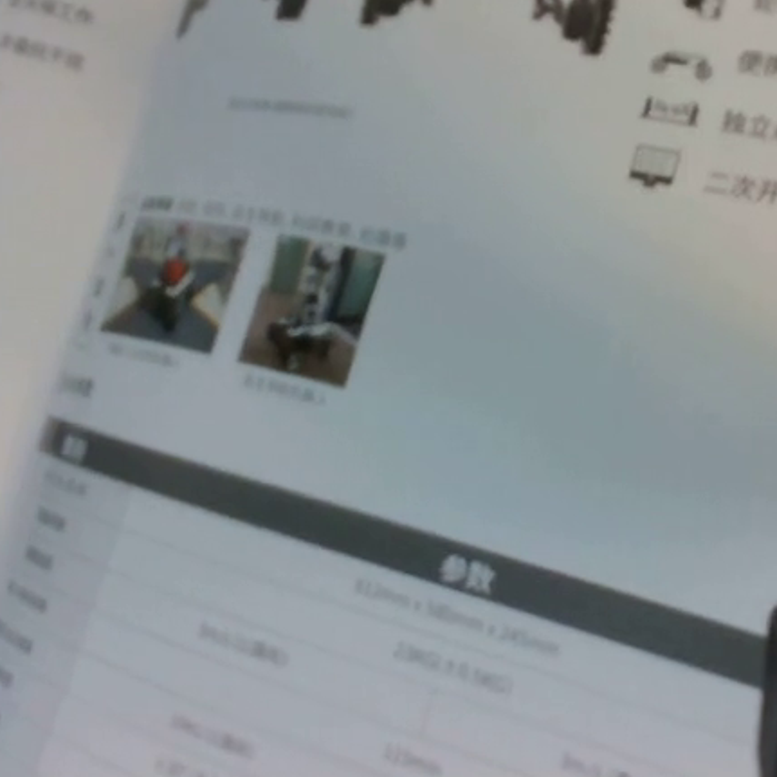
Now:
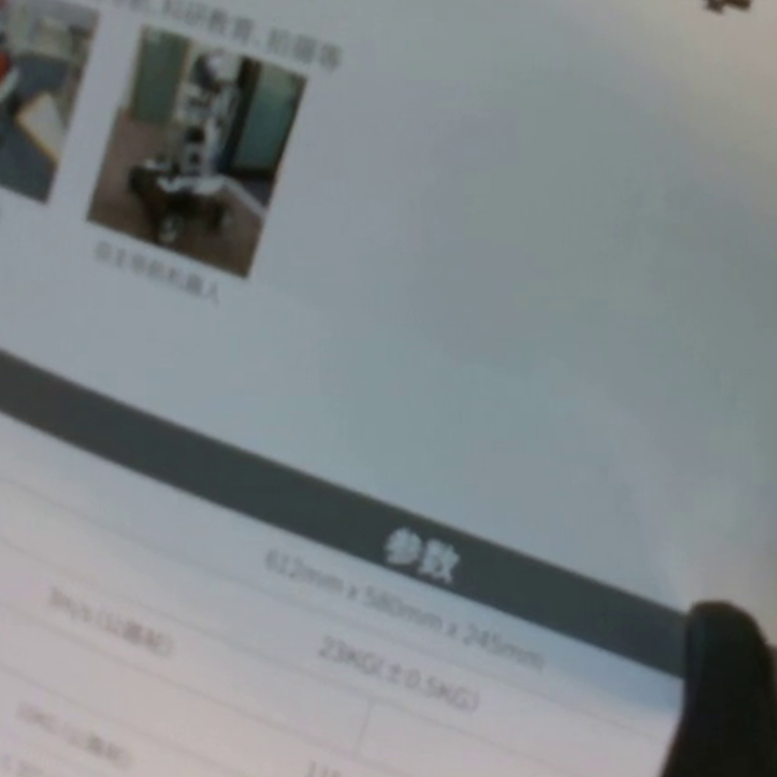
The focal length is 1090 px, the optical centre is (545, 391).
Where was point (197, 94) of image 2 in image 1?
[314, 273]
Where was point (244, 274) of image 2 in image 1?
[342, 385]
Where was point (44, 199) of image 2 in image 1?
[208, 351]
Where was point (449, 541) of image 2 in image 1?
[487, 562]
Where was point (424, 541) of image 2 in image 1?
[469, 563]
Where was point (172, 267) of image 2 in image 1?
[294, 385]
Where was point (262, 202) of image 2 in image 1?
[355, 336]
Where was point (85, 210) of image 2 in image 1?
[237, 354]
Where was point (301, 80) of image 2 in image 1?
[381, 256]
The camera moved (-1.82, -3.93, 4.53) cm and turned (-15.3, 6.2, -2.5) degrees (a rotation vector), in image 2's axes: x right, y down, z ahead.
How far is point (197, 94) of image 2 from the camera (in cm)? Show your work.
Same point in image 1: (314, 273)
Lens distortion: small
With the camera's turn undone = (314, 273) rotated by (15.3, -6.2, 2.5) degrees = (178, -61)
Shift in y = -61 − 94 = -155 px
Pixels from centre = -61 − 391 = -452 px
Depth = (focal length × move down − pixels from centre × move ahead) / shift = (1090 × (-3.93) − (-452) × 4.53) / (-155) = (-4283.7 − (-2047.56)) / (-155) = -2236.14 / (-155) = 14.4 cm
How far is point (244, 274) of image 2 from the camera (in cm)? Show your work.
Same point in image 1: (342, 385)
Lens distortion: small
With the camera's turn undone = (342, 385) rotated by (15.3, -6.2, 2.5) degrees = (213, 69)
Shift in y = 69 − 274 = -205 px
Pixels from centre = 69 − 391 = -322 px
Depth = (focal length × move down − pixels from centre × move ahead) / shift = (1090 × (-3.93) − (-322) × 4.53) / (-205) = (-4283.7 − (-1458.66)) / (-205) = -2825.04 / (-205) = 13.8 cm
